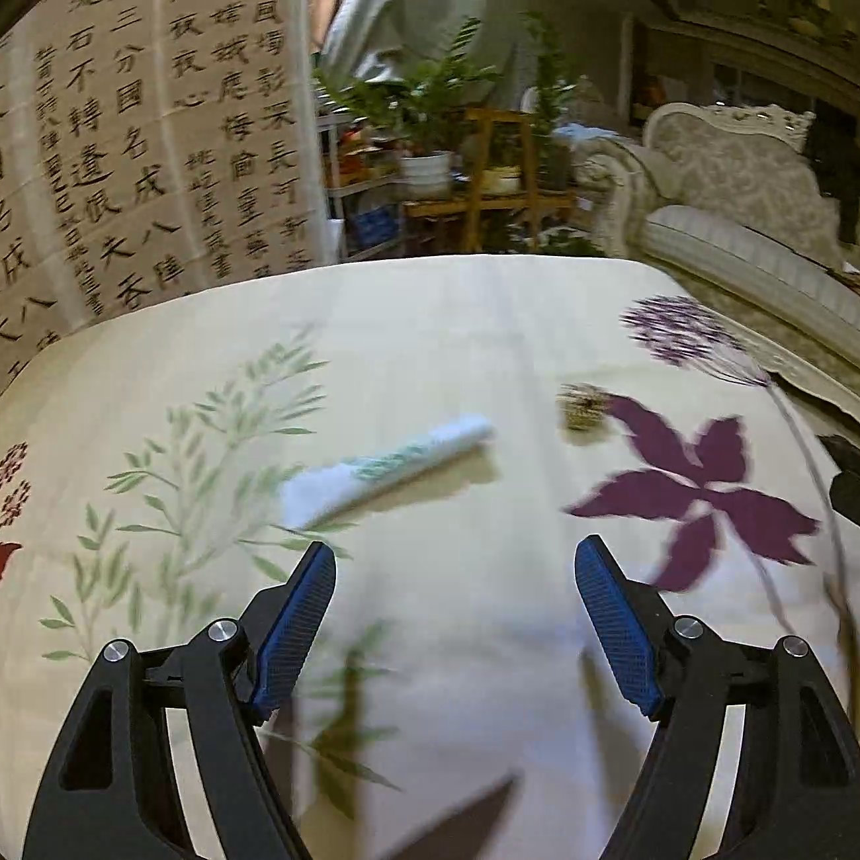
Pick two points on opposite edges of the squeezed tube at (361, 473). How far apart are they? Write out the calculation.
Real size ≈ 9.6 cm
Opposite edges: (280, 513), (481, 416)
Apparent size = √((481 − 280)² + (513 − 416)²) = 223 px
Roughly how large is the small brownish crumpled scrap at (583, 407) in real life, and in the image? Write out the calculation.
Real size ≈ 2.2 cm
Opposite edges: (583, 384), (583, 430)
Apparent size = 430 − 384 = 46 px
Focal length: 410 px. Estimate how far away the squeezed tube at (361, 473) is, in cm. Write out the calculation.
Distance from the camera = focal length × real size ÷ apparent size = 410 × 9.6 ÷ 223 = 17.7 cm
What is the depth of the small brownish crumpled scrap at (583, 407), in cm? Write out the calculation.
Distance from the camera = focal length × real size ÷ apparent size = 410 × 2.2 ÷ 46 = 19.6 cm
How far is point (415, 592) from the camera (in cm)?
13.7
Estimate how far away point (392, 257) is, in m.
1.34
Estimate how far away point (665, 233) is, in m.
1.16
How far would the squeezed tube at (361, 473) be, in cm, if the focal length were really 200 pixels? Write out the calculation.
Distance from the camera = focal length × real size ÷ apparent size = 200 × 9.6 ÷ 223 = 8.6 cm
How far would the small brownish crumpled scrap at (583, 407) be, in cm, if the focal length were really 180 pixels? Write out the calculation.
Distance from the camera = focal length × real size ÷ apparent size = 180 × 2.2 ÷ 46 = 8.6 cm
